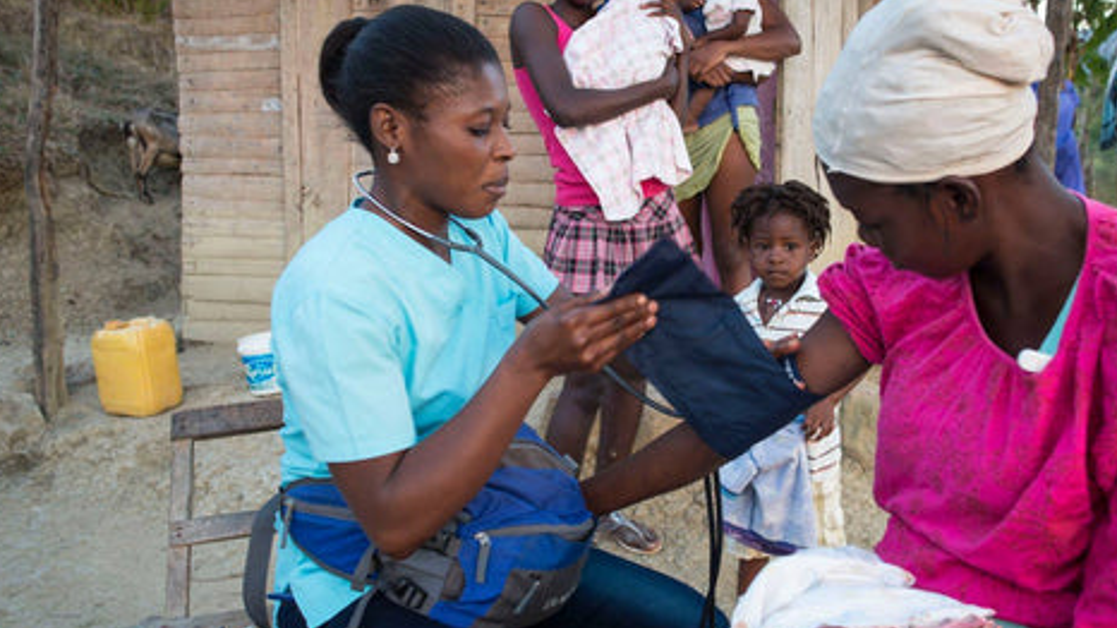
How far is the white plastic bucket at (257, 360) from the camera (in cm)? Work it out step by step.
Opposite edges: (252, 333), (261, 396)
True size: about 35.3 cm
Size in the image = sqrt((261 - 252)^2 + (396 - 333)^2) = 64 px
Focal length: about 940 px
Distance from the camera = focal length * true size / size in the image = 940 * 35.3 / 64 = 518.5 cm
